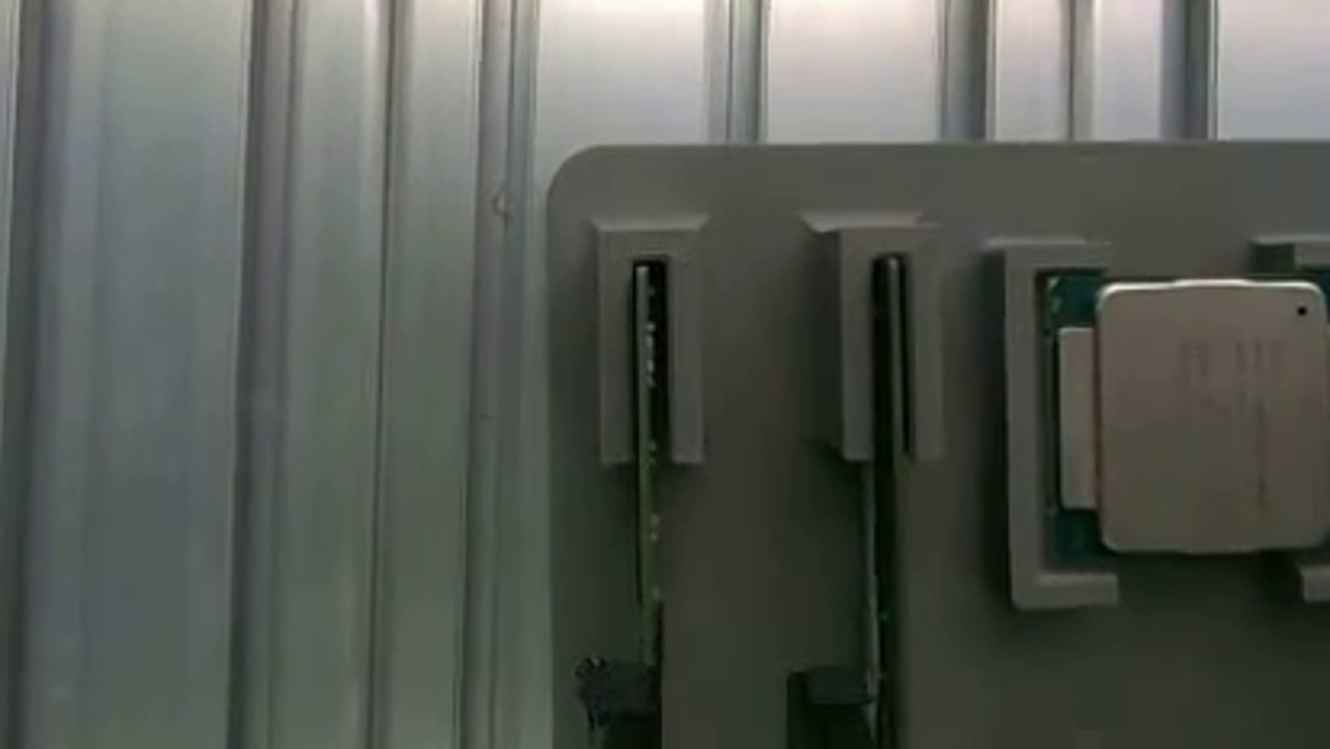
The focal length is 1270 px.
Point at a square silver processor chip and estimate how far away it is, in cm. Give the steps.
Position in the image: (1212, 374)
Edges: (1210, 280), (1217, 550)
Apparent size = √((1217 - 1210)² + (550 - 280)²) = 270 px
Real size ≈ 4.3 cm
Distance from the camera = focal length · real size / apparent size = 1270 · 4.3 / 270 = 20.2 cm
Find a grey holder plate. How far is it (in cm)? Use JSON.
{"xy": [1302, 705], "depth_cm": 21.1}
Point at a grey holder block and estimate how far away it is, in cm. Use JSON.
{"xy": [852, 245], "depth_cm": 19.0}
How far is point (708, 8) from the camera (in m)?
0.22
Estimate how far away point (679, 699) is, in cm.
20.7
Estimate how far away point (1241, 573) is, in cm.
21.1
